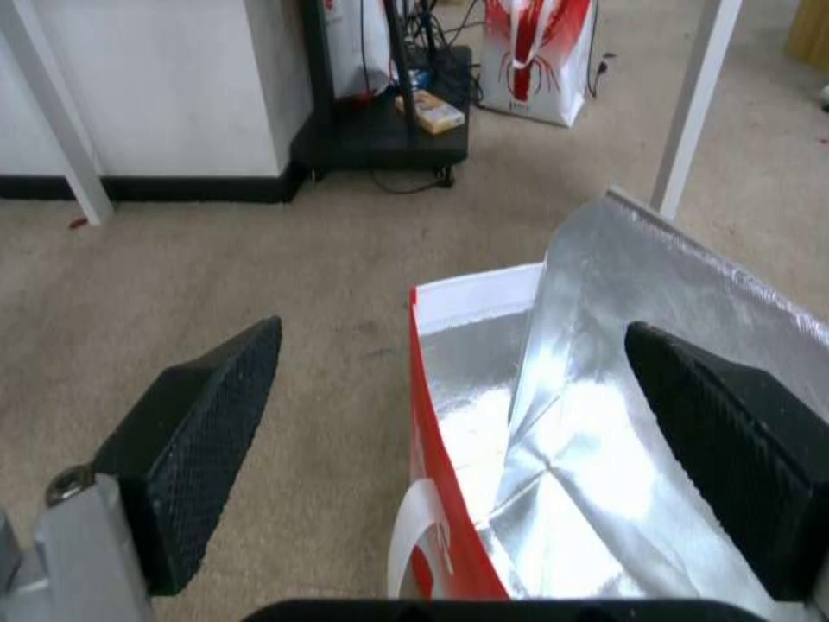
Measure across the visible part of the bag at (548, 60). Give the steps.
True size ≈ 29.4 cm
Endpoints: (482, 55), (588, 64)
Apparent size = √((588 - 482)² + (64 - 55)²) = 106 px
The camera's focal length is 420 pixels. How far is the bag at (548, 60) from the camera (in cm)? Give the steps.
Distance from the camera = focal length · true size / apparent size = 420 · 29.4 / 106 = 116.5 cm
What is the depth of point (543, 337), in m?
0.332
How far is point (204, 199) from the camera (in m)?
0.963
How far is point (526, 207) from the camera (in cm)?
89.8
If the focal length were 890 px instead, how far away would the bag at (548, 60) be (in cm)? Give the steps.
Distance from the camera = focal length · true size / apparent size = 890 · 29.4 / 106 = 246.8 cm
